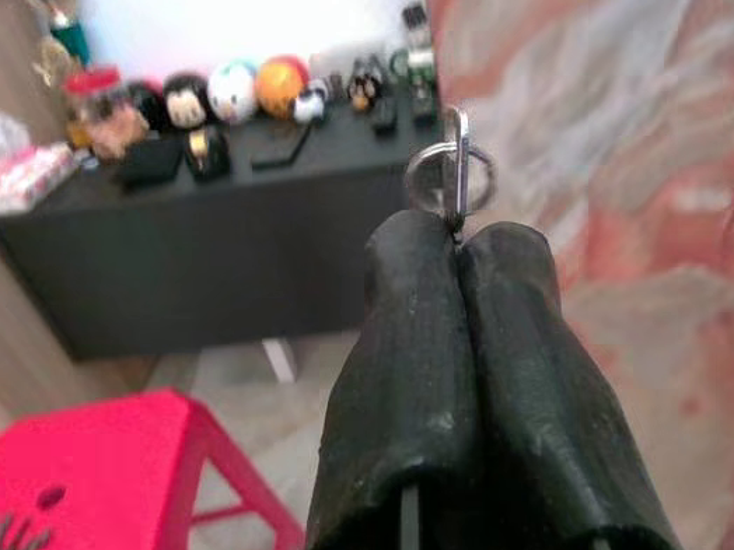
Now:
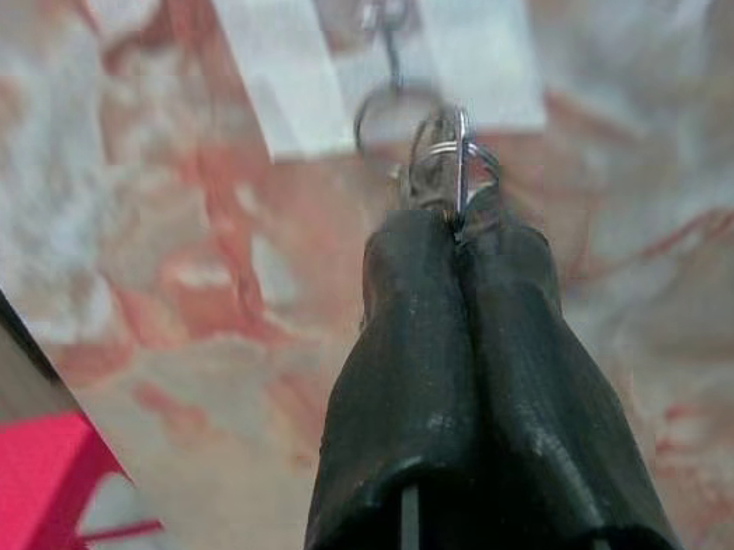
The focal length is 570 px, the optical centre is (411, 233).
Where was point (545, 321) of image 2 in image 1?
on the gripper
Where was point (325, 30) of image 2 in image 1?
out of view
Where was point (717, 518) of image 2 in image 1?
out of view
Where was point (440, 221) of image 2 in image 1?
on the gripper
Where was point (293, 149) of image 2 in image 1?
out of view
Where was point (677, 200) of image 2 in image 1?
out of view
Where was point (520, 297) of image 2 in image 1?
on the gripper
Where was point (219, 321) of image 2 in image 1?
[689, 252]
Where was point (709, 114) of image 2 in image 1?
out of view
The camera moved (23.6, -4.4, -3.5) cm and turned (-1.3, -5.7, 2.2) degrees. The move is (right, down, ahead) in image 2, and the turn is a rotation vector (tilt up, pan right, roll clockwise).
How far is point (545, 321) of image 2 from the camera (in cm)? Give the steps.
In image 1: it moves with the camera, so can't triangulate
Depth by eye ≈ 6.7 cm
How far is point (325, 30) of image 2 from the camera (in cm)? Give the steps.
In image 1: out of view, so can't triangulate
Depth by eye ≈ 19.6 cm
